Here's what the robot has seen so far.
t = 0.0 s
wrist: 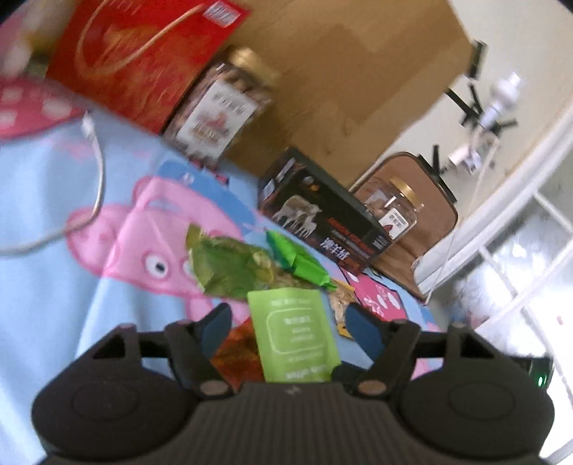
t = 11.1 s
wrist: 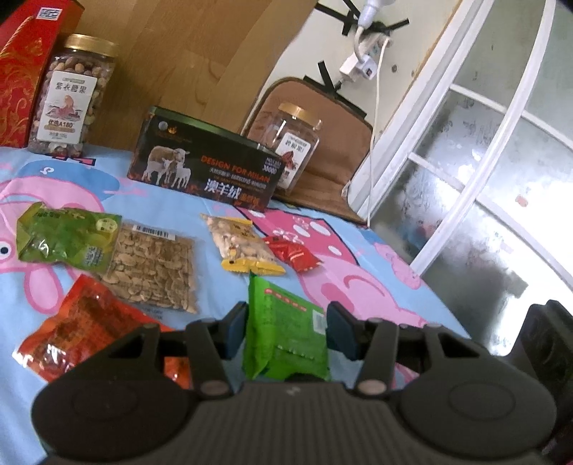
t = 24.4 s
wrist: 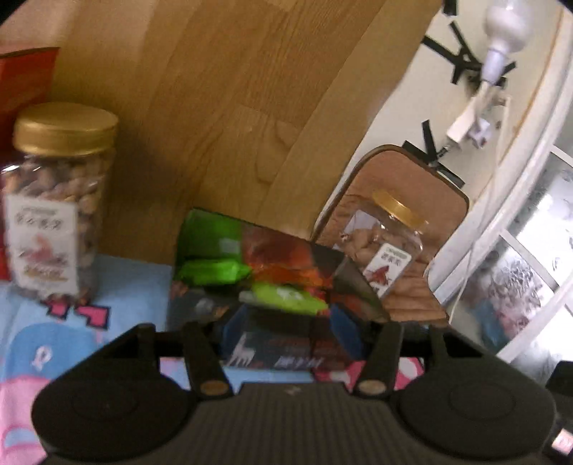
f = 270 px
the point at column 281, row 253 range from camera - 30 cm
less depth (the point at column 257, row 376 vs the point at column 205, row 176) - the point at column 257, row 376
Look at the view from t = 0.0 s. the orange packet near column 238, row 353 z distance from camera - 16 cm
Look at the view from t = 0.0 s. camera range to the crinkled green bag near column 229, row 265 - 21 cm
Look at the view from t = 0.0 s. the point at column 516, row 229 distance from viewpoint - 61 cm
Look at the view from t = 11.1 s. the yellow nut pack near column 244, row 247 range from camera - 24 cm
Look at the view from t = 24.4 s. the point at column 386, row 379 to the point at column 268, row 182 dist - 30 cm
